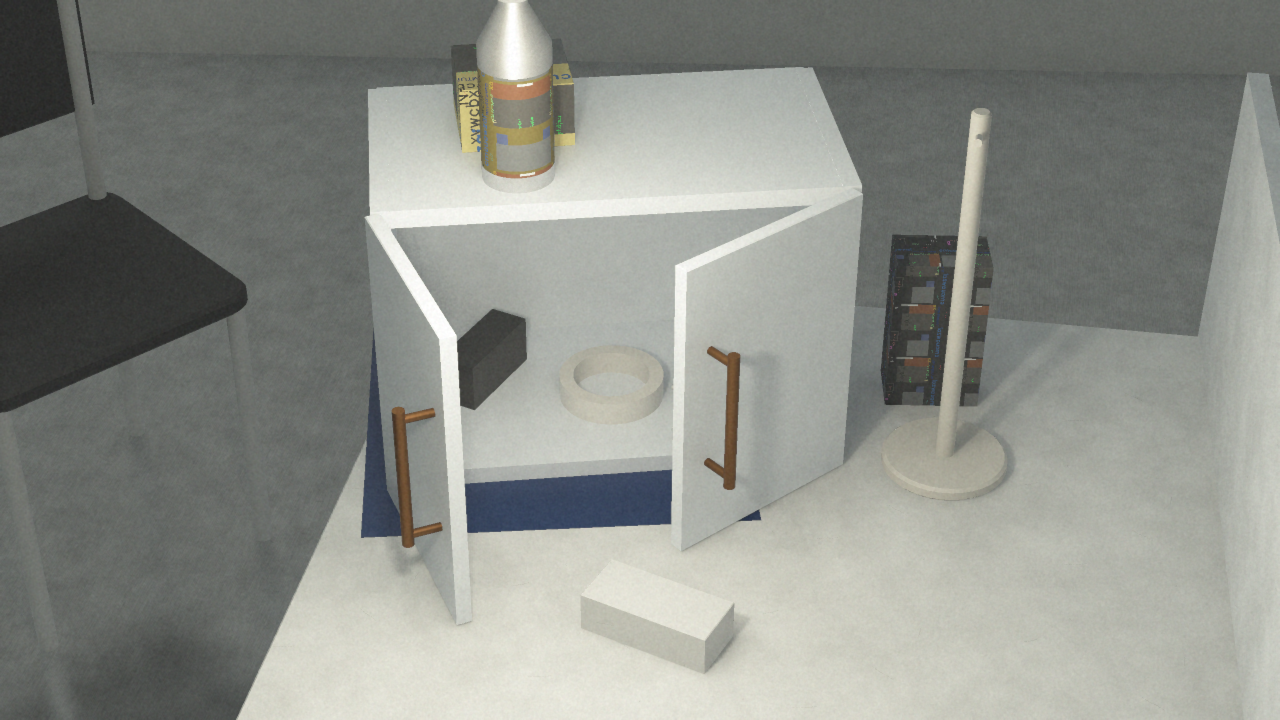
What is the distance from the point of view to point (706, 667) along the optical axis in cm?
172.7

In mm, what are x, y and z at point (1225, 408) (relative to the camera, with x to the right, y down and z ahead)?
(556, 46, 1938)

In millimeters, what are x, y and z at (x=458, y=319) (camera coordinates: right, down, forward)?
(-188, -42, 2120)

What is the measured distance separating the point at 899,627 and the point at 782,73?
0.564 m

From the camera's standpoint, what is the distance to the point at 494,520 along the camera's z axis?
74.72 inches

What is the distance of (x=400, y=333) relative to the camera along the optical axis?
68.15 inches

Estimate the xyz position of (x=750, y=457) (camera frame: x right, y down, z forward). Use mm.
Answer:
(101, 89, 1864)

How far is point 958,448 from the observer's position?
197.1 centimetres

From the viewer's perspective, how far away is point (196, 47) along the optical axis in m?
4.679

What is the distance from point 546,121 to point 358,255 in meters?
2.227

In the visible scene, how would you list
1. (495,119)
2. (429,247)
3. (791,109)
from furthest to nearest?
1. (429,247)
2. (791,109)
3. (495,119)

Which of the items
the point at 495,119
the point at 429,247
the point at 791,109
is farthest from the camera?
the point at 429,247

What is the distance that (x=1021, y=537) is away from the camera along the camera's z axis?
6.170 ft

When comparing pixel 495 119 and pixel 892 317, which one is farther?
pixel 892 317

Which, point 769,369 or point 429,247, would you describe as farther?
point 429,247

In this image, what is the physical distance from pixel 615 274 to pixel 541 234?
3.63 inches

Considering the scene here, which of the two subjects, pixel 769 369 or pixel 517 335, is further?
pixel 517 335

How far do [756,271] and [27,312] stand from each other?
5.036 feet

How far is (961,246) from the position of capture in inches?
71.99

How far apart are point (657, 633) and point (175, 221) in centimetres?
255.9

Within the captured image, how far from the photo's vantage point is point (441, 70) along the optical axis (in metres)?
4.619

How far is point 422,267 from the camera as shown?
6.824 feet

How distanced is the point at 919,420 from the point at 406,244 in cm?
54.3
